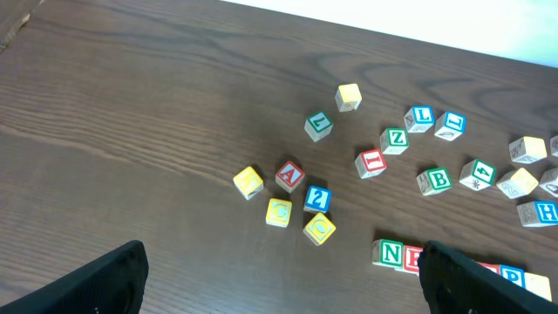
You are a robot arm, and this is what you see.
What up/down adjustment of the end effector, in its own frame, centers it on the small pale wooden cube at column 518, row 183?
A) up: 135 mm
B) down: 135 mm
B) down: 135 mm
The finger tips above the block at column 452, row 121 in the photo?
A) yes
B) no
B) no
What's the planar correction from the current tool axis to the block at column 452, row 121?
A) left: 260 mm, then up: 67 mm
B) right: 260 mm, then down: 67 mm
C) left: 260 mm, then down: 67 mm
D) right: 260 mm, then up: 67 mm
B) right: 260 mm, then down: 67 mm
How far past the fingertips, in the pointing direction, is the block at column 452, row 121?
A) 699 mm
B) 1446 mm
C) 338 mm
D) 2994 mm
C) 338 mm
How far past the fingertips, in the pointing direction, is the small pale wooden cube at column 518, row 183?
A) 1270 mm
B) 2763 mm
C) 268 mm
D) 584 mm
C) 268 mm
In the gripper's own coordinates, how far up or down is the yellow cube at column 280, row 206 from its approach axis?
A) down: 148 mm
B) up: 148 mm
A) down: 148 mm
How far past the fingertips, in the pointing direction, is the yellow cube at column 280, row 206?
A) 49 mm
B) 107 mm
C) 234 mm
C) 234 mm
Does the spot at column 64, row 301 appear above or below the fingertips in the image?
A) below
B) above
A) below
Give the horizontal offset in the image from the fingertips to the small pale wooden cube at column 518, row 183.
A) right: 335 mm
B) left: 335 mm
A) right: 335 mm
